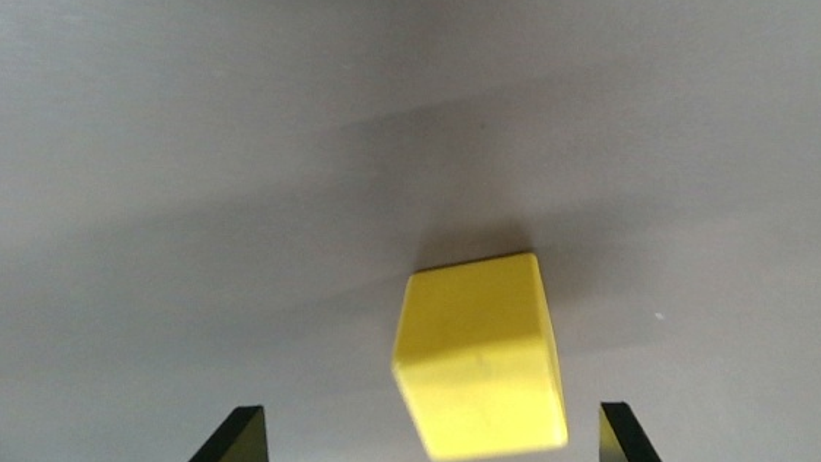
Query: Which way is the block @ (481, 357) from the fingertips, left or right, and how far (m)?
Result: That's 0.014 metres to the right.
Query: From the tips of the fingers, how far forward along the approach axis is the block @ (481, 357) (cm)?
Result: 1.4 centimetres.
